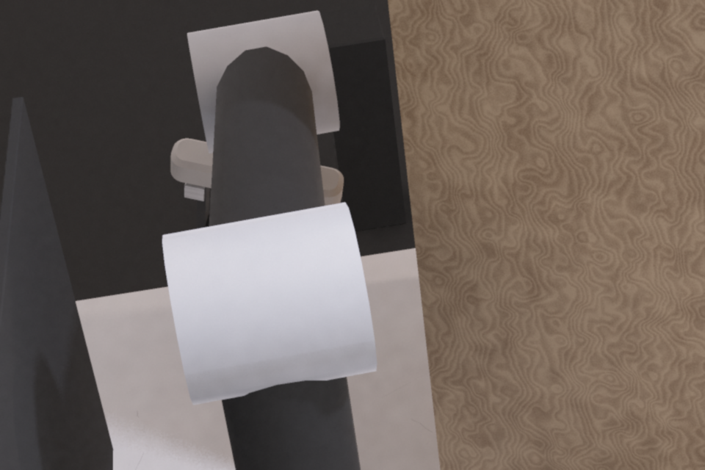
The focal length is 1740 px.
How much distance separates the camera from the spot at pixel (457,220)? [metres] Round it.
1.3 metres
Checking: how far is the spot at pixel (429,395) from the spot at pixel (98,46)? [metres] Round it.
2.8 metres
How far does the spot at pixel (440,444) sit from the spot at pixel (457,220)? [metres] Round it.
0.2 metres
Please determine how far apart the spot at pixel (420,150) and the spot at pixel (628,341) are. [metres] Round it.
0.2 metres
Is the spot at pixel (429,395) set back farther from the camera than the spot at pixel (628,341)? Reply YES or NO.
YES
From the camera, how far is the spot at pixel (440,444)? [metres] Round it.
1.4 metres
